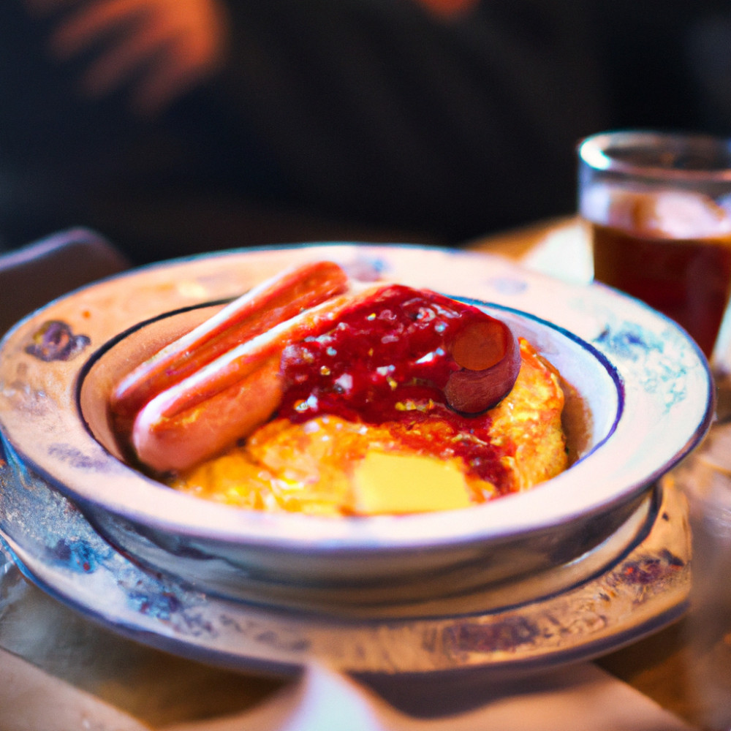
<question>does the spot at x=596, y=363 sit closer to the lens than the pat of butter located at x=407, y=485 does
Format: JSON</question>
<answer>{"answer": false}</answer>
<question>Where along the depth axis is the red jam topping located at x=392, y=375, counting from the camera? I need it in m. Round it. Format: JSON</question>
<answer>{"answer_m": 0.34}</answer>
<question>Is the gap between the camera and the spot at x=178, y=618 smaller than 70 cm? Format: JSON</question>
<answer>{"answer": true}</answer>
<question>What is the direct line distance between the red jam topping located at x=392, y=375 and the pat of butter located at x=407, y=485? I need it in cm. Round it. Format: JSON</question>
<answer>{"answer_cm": 5}</answer>
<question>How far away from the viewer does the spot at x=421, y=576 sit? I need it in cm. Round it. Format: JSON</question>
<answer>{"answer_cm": 27}</answer>
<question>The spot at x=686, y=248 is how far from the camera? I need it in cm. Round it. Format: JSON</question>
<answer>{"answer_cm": 43}</answer>
